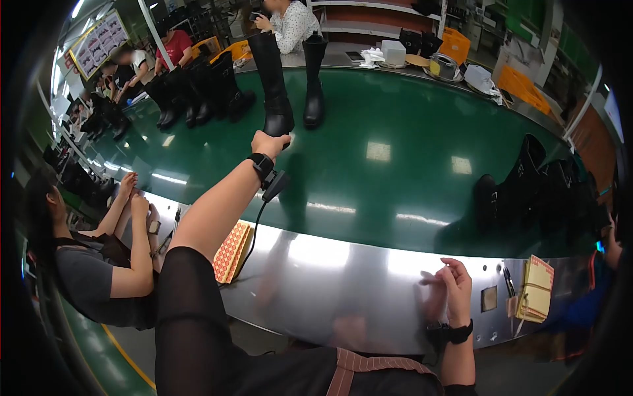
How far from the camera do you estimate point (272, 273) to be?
0.535 meters

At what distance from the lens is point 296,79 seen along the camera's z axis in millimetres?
1239

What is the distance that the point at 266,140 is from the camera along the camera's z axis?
1.303 ft

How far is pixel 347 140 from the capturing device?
175.0cm

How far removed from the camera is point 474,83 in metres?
0.719

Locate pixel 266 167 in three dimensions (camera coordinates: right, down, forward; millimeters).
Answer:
(-104, -52, 373)

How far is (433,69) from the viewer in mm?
774

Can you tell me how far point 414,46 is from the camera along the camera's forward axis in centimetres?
81.9

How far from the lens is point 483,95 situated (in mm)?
733

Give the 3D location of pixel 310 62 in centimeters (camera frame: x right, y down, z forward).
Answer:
(-3.4, -42.3, 54.6)

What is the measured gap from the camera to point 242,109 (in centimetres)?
76.1

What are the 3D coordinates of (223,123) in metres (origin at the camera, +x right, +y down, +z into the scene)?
(-0.432, -0.313, 0.779)
